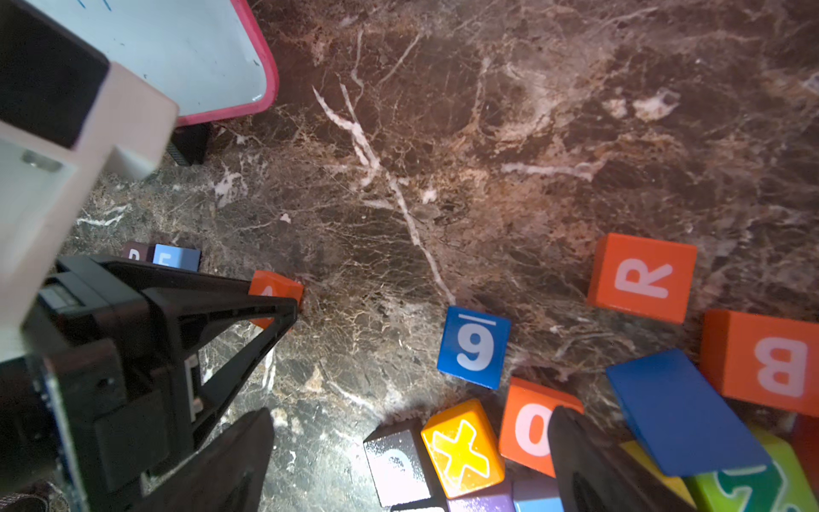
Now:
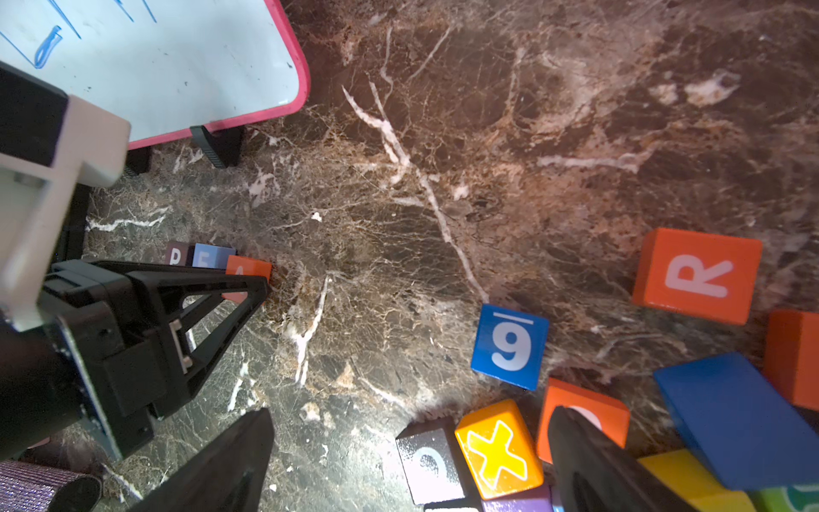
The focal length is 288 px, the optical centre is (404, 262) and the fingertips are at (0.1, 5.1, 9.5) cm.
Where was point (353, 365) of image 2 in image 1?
[322, 369]
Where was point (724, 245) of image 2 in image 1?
[665, 250]
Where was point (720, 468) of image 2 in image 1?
[661, 457]
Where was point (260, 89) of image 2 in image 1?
[226, 85]
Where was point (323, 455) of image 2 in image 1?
[290, 461]
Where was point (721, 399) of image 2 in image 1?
[663, 392]
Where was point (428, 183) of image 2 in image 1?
[397, 186]
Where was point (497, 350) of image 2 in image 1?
[462, 351]
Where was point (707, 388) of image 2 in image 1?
[651, 383]
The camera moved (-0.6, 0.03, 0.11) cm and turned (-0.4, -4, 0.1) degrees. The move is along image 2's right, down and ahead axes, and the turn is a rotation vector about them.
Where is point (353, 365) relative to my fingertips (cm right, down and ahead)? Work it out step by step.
Match in image 1: (322, 369)
Lens distortion: small
Corrected for the turn = (322, 369) rotated by (0.4, 4, -0.1) degrees = (344, 365)
Disparity in x = 344 - 353 = -9 px, too small to triangulate
Depth by eye ~ 18.0 cm
Right of the camera ~ -3.2 cm
Down from the camera ~ 6.0 cm
From the fingertips = (right, down, depth) - fingertips = (-3.2, 6.0, 18.0) - (0.1, 5.1, 9.5) = (-3.3, 0.9, 8.5) cm
Between the fingers? no
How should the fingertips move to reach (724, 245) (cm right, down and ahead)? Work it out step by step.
Match in image 1: (665, 250)
Lens distortion: small
Corrected for the turn = (665, 250) rotated by (0.4, 4, -0.1) degrees = (704, 247)
Disparity in x = 704 - 724 = -20 px
Pixels from centre = 704 - 404 = 300 px
Depth = (focal length * move right - pixels from centre * move ahead) / disparity = (288 * (-0.6) - 300 * 0.11) / (-20) = (-172.8 - 33) / (-20) = -205.8 / (-20) = 10.3 cm
Right of the camera = (x - centre x) * depth / focal length = (724 - 404) * 10.3 / 288 = 11.4 cm
Down from the camera = (y - centre y) * depth / focal length = (245 - 262) * 10.3 / 288 = -0.6 cm
From the fingertips = (right, down, depth) - fingertips = (11.4, -0.6, 10.3) - (0.1, 5.1, 9.5) = (11.3, -5.7, 0.8) cm
Between the fingers? no
